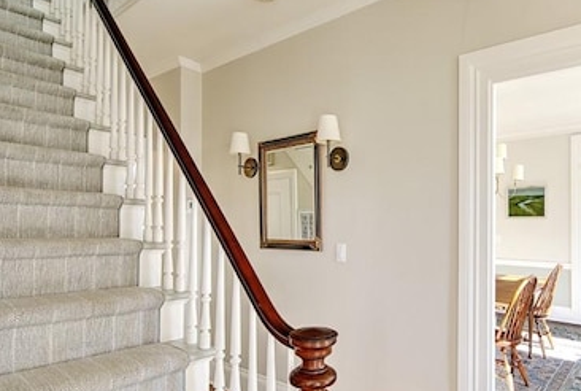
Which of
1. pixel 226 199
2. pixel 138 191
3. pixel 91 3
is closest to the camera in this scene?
pixel 138 191

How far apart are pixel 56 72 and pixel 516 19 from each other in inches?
103

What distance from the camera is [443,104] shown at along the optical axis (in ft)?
6.67

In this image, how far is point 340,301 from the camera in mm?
2518

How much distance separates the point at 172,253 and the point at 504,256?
4790 millimetres

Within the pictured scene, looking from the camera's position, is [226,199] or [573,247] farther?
[573,247]

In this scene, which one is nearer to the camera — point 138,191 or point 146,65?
point 138,191

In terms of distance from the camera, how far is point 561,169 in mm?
4711

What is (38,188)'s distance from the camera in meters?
2.21

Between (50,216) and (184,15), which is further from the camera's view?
(184,15)

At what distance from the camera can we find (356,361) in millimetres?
2397

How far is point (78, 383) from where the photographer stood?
1.41 m

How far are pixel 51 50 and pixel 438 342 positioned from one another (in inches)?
117

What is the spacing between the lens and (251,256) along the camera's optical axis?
126 inches

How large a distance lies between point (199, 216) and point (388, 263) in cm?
102

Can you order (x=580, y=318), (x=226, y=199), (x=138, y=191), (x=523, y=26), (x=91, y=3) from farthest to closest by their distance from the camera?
(x=580, y=318) → (x=226, y=199) → (x=91, y=3) → (x=138, y=191) → (x=523, y=26)

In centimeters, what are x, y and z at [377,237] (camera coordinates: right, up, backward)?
(51, -25, -232)

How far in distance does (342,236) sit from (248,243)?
0.95 metres

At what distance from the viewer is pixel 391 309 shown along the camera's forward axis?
223 cm

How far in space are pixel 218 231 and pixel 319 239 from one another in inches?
45.0

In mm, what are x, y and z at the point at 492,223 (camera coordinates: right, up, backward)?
(971, -134, -1836)

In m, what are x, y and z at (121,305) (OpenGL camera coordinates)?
(-0.62, -0.43, -1.72)

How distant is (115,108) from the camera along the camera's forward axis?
243cm
